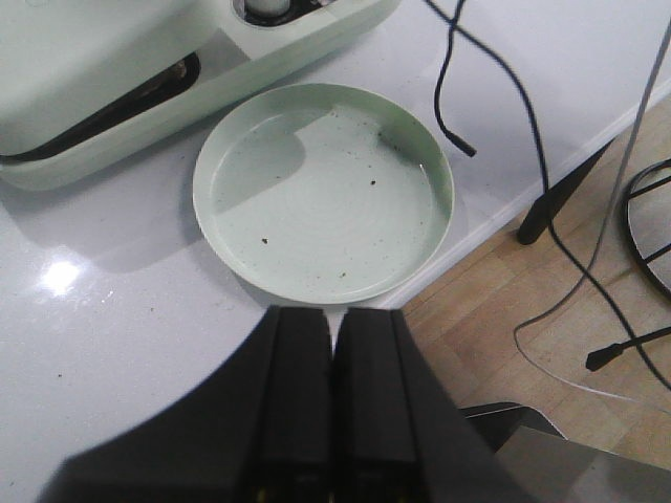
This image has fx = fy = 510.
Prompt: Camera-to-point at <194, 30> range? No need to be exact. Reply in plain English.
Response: About 31cm from the camera.

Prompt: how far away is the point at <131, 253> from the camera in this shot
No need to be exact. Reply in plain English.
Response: 35cm from the camera.

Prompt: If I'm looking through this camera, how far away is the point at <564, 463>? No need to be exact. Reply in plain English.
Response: Somewhere near 69cm.

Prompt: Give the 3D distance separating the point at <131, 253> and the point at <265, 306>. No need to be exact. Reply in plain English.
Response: My estimate is 10cm.

